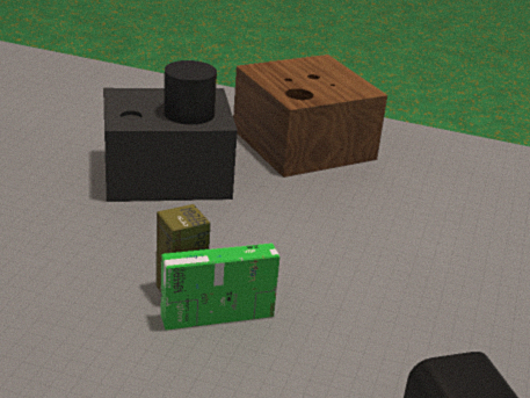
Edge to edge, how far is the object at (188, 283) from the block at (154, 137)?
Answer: 13 centimeters.
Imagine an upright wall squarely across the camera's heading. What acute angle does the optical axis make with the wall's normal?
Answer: 30°.
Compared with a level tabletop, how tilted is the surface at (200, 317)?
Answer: 90°.
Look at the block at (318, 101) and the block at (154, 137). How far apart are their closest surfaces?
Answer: 3 centimeters.
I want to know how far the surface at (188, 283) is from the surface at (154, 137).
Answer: 15 centimeters.
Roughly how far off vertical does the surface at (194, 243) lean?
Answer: 0°.
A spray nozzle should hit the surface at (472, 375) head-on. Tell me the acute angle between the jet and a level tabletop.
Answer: 90°.
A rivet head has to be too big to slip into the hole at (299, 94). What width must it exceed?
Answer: 2 centimeters.
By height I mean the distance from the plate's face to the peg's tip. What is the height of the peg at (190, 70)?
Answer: 3 centimeters.
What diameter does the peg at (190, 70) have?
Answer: 4 centimeters.
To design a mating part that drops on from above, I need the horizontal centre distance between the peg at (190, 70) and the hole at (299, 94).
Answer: 9 centimeters.
